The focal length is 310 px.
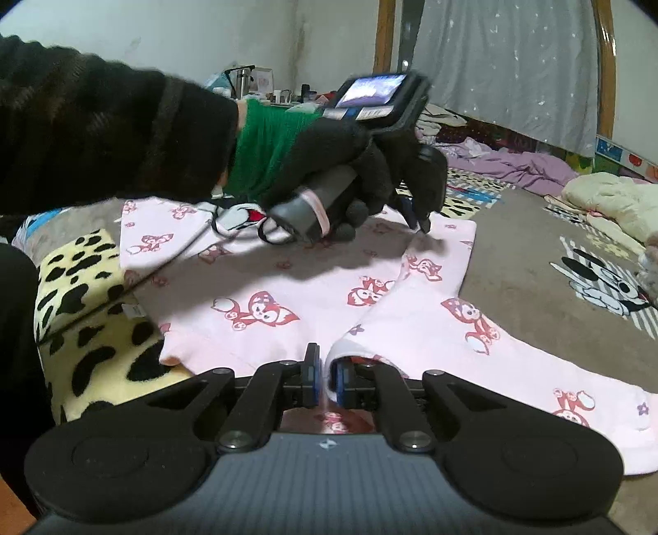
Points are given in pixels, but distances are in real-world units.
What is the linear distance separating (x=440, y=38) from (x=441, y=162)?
68.32 inches

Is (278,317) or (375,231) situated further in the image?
(375,231)

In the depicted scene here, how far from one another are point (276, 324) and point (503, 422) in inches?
5.78

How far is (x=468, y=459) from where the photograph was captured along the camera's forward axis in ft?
0.151

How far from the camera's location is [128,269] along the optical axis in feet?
0.724

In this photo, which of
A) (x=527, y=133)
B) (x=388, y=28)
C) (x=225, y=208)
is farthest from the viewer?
(x=388, y=28)

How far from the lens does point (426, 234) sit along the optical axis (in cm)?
33.7

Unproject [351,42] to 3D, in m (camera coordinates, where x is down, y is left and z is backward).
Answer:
(-1.651, -0.179, -1.678)

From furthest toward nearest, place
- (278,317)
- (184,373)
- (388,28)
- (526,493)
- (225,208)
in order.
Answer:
(388,28), (225,208), (278,317), (184,373), (526,493)

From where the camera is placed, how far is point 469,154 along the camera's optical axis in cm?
115.3

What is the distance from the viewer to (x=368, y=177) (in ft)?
0.743

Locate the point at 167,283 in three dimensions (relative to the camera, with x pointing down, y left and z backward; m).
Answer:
(0.005, 0.119, -0.209)

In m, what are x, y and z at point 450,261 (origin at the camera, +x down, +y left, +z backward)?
(-0.016, -0.124, -0.285)

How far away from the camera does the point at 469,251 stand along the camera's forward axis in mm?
311

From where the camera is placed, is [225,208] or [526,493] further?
[225,208]

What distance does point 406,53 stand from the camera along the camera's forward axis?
1519 mm

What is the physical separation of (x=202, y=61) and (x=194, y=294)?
1958 mm

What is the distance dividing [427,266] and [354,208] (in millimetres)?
90

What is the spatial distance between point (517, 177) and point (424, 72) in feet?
2.946

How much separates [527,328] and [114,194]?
0.302 meters

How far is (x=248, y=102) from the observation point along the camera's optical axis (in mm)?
179

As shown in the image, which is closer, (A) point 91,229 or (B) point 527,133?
(A) point 91,229

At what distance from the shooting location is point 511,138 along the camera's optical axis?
4.327 ft
